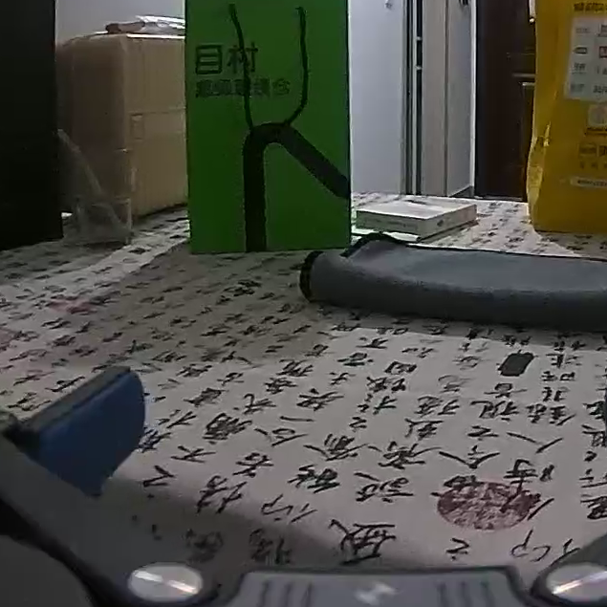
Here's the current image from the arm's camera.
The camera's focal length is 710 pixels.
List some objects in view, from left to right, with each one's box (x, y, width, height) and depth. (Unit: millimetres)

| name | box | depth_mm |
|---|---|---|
| cardboard box | [57, 28, 130, 189] | 794 |
| white book | [355, 196, 122, 42] | 802 |

